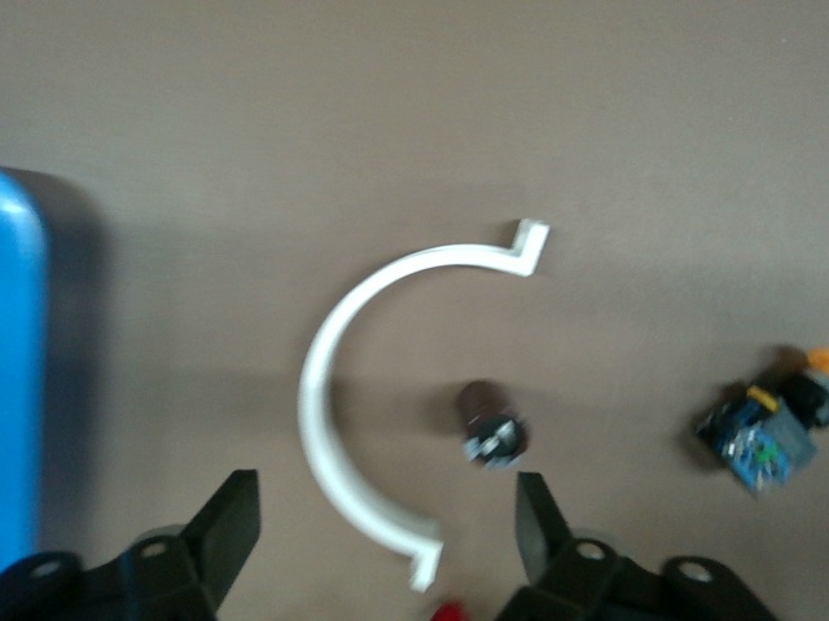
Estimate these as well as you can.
does the gripper's pointing line pass within 2 cm of the capacitor at (496,437)
a: Yes
b: No
Answer:
b: No
How far past the fingertips, in the pointing direction, is the capacitor at (496,437)?
a: 1.0 cm
b: 6.1 cm
c: 1.9 cm
d: 3.4 cm
Answer:
b: 6.1 cm
